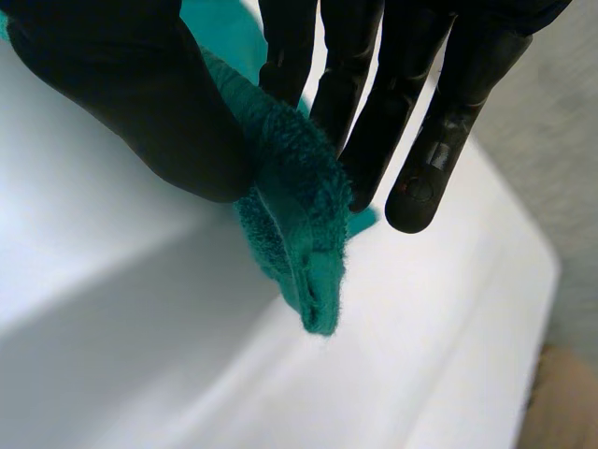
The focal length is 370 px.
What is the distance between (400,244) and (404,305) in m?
0.076

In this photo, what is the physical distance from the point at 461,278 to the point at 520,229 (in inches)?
10.56

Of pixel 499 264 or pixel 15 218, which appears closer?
pixel 15 218

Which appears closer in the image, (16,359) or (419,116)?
(16,359)

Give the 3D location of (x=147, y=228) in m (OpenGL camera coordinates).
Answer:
(-0.114, -0.006, -0.282)

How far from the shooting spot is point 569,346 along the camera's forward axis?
2.515 ft

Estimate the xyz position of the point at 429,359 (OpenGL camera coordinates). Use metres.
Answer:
(0.145, -0.150, -0.397)

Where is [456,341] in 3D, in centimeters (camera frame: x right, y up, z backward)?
(19.0, -14.2, -43.2)

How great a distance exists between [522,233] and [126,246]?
66.9cm

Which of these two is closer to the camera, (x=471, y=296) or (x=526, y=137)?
(x=471, y=296)

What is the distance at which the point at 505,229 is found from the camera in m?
0.628

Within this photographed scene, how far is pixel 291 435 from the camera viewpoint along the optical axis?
287 mm

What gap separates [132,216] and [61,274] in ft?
0.203

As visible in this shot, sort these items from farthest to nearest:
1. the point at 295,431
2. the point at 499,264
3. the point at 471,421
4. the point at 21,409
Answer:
the point at 499,264 > the point at 471,421 > the point at 295,431 > the point at 21,409

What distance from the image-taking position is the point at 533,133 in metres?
0.652

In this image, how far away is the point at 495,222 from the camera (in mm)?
619

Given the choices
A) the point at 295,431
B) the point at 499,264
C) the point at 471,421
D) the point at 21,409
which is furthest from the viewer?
the point at 499,264

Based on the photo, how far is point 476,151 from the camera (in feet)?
2.300

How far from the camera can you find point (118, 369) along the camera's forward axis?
0.243 metres

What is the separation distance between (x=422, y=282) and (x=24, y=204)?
39.6 cm

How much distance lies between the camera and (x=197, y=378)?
266 millimetres

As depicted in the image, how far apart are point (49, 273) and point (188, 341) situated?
104 mm

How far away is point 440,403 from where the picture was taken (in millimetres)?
382
